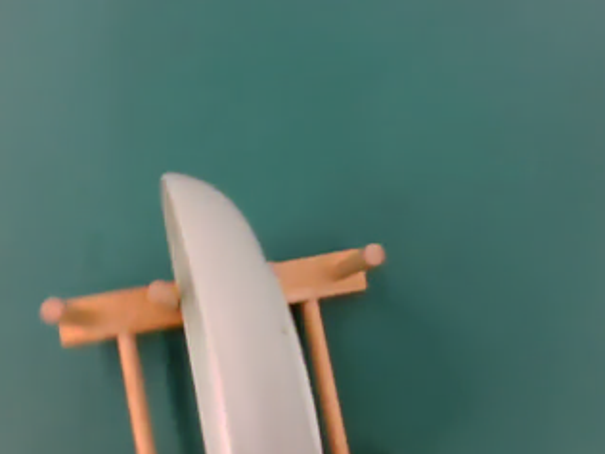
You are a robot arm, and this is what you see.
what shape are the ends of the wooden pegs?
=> the peg ends are round.
How far away does the rack @ 121,313 sit from the point where this was shot?
=> around 44.3 centimeters
Report the point-to-point distance between the rack @ 121,313 and point 355,428.
=> around 13.7 centimeters
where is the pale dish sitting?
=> it's standing on its edge in the wooden rack.
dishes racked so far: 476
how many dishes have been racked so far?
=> 476 dishes
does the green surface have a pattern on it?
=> no, it looks plain with no pattern.
